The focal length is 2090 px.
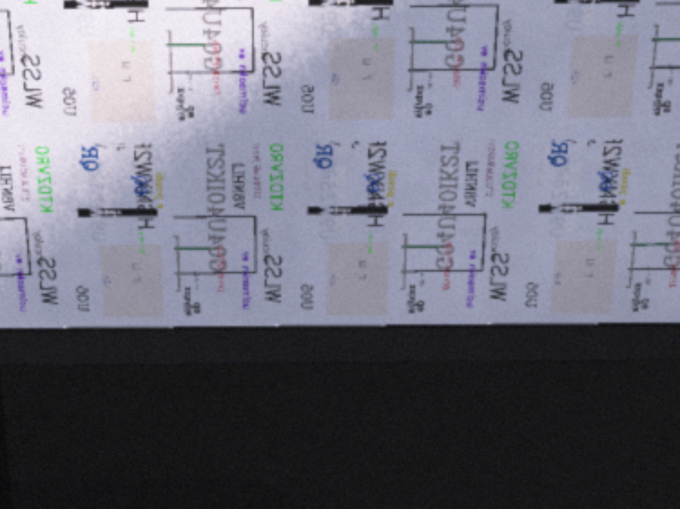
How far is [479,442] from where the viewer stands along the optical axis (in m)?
0.653

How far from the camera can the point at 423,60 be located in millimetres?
449

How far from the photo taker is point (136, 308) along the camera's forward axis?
0.481 meters

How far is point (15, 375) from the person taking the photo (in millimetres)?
679

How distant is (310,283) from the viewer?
478mm

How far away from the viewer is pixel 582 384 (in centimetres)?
67.9
